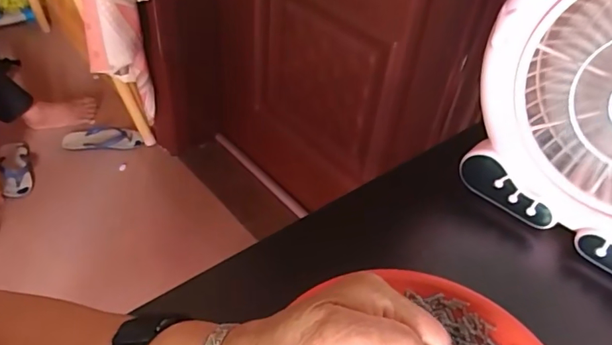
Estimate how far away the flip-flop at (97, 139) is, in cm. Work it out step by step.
Edge pixels: (62, 139), (142, 139)
Physical size: about 26.6 cm
Apparent size = 142 - 62 = 80 px
Focal length: about 490 px
Distance = focal length * physical size / apparent size = 490 * 26.6 / 80 = 162.9 cm
